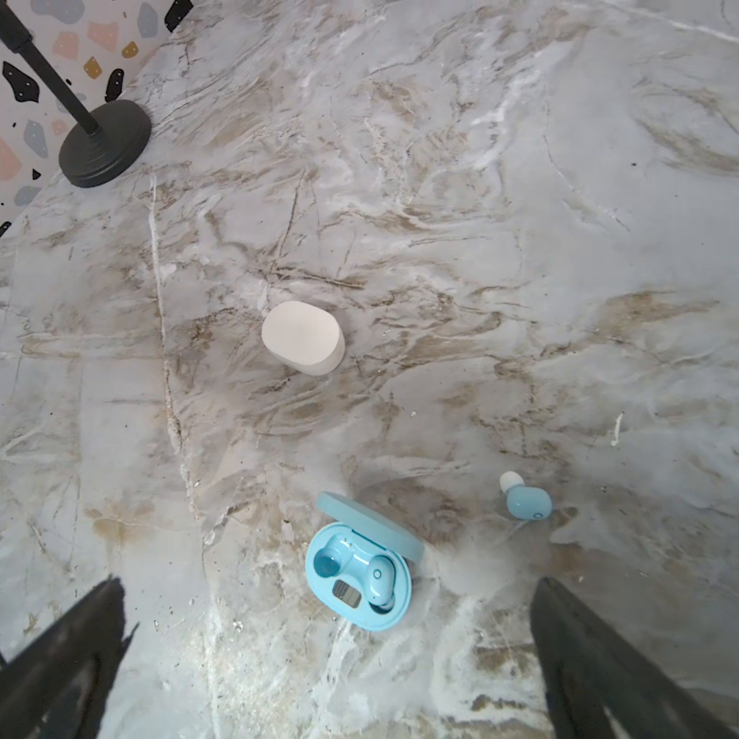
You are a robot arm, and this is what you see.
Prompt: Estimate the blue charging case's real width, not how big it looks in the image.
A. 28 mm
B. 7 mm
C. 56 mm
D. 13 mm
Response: C

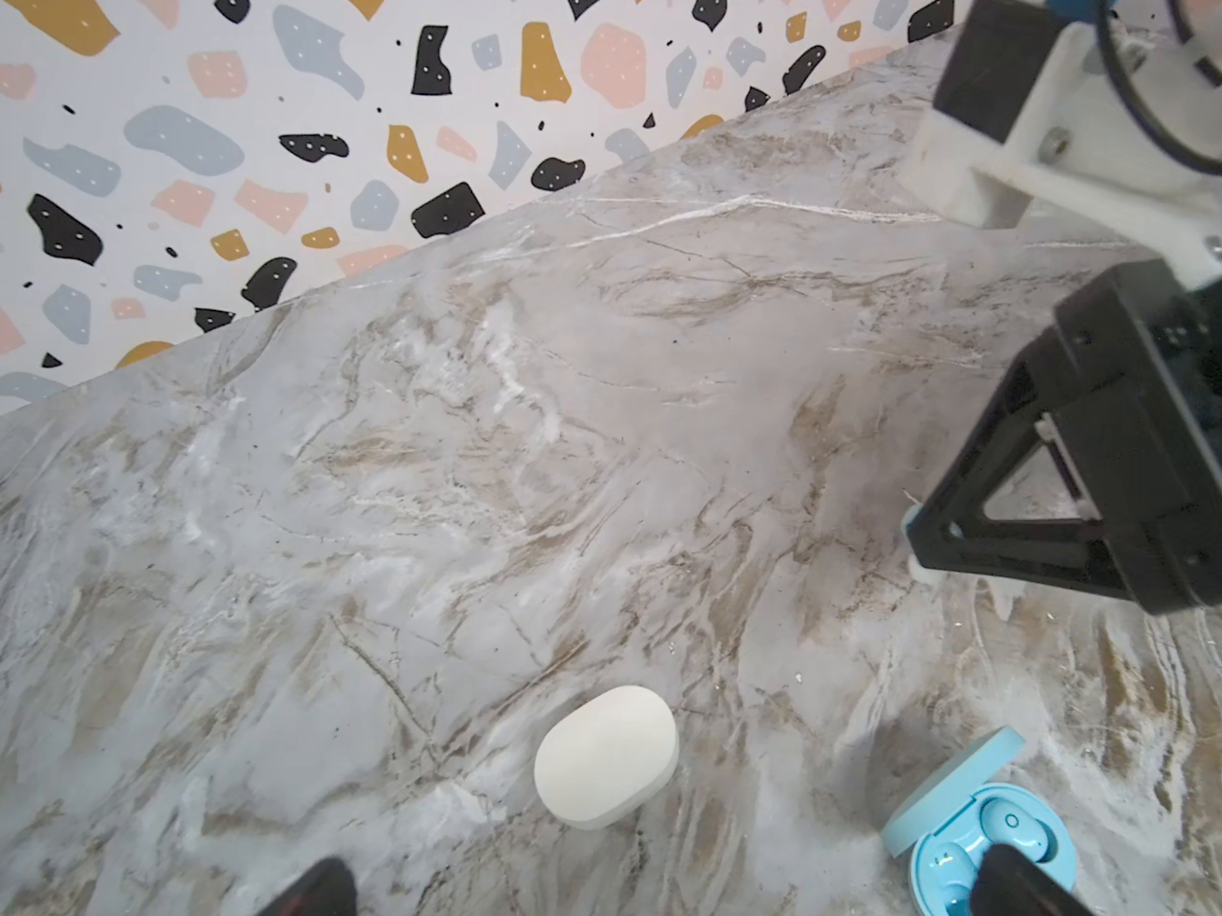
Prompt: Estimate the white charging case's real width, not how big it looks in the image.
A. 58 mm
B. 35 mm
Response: A

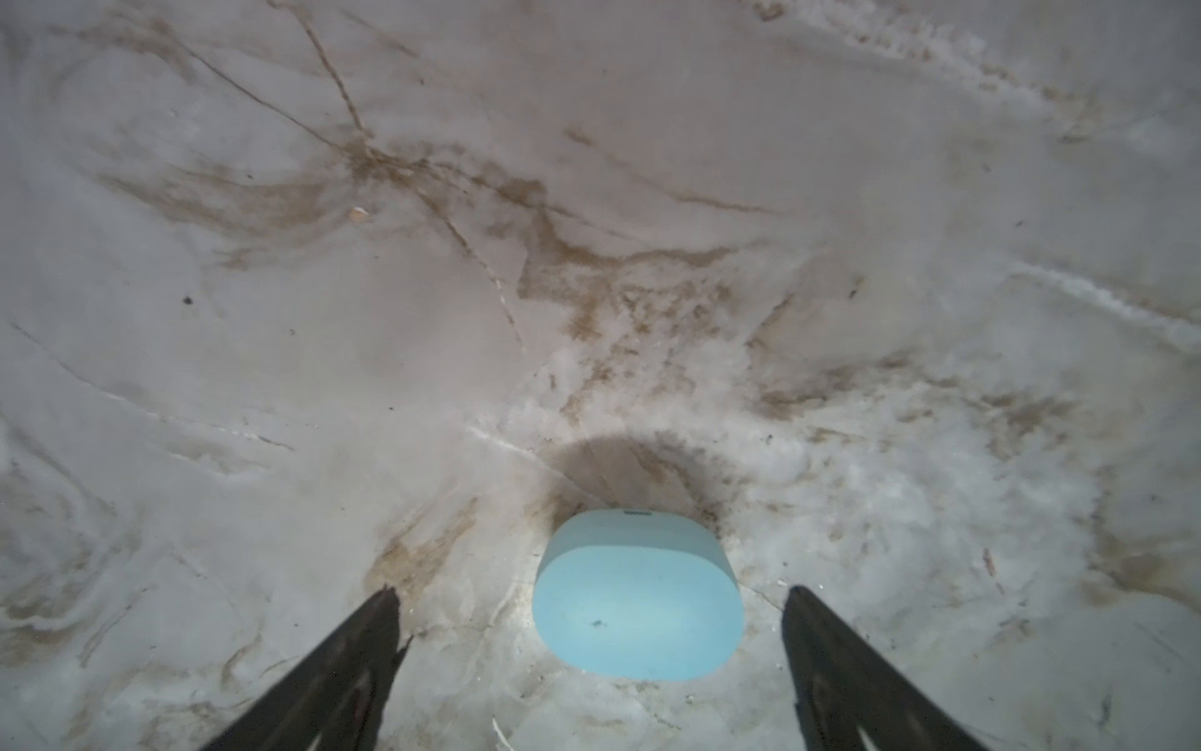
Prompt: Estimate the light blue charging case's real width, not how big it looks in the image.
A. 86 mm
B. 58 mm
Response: B

